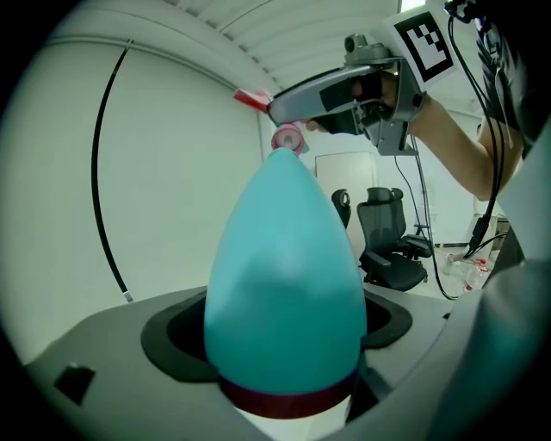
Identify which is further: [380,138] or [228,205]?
[228,205]

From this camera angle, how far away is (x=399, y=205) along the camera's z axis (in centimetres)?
122.1

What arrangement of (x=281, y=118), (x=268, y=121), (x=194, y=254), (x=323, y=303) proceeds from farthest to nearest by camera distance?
(x=268, y=121), (x=194, y=254), (x=281, y=118), (x=323, y=303)

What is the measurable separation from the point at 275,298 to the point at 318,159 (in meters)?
2.418

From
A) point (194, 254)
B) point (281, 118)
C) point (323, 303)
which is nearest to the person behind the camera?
point (323, 303)

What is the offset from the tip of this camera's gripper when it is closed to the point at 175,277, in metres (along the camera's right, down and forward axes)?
(-0.849, 0.411, 0.723)

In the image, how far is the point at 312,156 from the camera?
7.914 ft

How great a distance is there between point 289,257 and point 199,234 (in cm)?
121.2

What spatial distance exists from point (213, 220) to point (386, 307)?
131.2 centimetres

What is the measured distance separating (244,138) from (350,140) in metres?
1.883

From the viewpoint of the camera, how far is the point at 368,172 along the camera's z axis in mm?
1776

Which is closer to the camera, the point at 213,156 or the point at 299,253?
the point at 299,253

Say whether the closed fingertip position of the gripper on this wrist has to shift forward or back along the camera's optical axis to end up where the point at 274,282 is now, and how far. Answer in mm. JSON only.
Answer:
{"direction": "back", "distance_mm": 47}

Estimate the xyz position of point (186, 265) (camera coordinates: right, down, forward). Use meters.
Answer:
(-0.784, 0.383, 0.925)

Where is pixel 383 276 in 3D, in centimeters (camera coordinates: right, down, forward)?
(85.1, 46.6, 85.2)

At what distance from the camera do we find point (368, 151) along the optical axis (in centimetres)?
186.9

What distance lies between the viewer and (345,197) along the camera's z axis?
3.968 feet

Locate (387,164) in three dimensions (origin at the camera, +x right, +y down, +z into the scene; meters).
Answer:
(1.799, -0.922, 1.705)

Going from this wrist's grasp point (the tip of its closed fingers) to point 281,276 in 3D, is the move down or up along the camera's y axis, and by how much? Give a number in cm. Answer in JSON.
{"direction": "up", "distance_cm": 2.4}

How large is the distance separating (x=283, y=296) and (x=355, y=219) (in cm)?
222.3

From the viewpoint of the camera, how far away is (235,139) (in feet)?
4.396

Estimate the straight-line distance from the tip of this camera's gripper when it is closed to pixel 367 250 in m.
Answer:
1.403

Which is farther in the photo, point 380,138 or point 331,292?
point 380,138

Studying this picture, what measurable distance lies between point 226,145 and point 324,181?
62.60 inches

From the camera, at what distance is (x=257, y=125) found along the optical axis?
5.467 feet

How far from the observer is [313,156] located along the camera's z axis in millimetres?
2394

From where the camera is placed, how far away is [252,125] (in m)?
1.573
